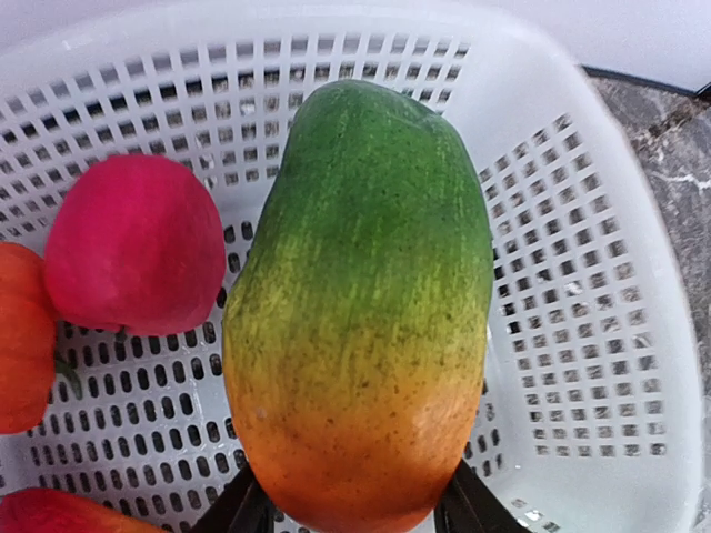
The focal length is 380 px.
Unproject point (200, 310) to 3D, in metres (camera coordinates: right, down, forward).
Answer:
(-0.054, 0.016, 0.135)

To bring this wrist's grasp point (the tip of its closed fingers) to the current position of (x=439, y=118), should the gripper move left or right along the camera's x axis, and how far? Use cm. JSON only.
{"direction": "right", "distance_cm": 2.1}

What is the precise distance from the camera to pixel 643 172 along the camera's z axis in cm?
29.3

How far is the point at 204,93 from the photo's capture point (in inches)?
5.25

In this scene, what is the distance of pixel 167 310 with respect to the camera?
11.8 centimetres

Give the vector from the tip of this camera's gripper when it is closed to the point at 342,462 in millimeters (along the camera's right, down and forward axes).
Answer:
(-3, -18, -28)

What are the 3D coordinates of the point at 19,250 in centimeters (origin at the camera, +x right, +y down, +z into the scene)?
(-13.3, -0.7, 11.5)

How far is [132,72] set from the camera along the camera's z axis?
112 millimetres

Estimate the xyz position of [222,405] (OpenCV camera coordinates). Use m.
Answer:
(-0.058, 0.065, 0.166)

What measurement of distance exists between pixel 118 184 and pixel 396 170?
0.094 m

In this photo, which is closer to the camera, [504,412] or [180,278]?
[180,278]

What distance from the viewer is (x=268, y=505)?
0.082 meters

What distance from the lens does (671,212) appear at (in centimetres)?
29.1

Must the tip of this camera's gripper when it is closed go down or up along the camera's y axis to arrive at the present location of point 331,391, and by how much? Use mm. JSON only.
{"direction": "up", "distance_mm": 32}

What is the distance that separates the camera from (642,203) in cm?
12.5

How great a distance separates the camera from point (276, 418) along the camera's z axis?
6.7cm

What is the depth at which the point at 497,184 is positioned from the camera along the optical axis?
186 mm

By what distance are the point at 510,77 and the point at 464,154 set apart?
105mm

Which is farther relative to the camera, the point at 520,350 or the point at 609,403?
the point at 520,350

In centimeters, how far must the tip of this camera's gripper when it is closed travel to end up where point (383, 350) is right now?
4.8

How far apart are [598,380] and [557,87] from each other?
136mm

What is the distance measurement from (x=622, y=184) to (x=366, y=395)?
0.461 ft

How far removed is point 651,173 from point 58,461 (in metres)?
0.526

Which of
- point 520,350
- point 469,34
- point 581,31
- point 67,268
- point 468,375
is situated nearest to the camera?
point 468,375

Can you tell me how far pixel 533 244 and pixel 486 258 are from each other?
0.113 metres

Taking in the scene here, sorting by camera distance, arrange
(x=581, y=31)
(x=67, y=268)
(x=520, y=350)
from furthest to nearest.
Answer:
(x=581, y=31) > (x=520, y=350) > (x=67, y=268)

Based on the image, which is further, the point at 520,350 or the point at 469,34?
the point at 520,350
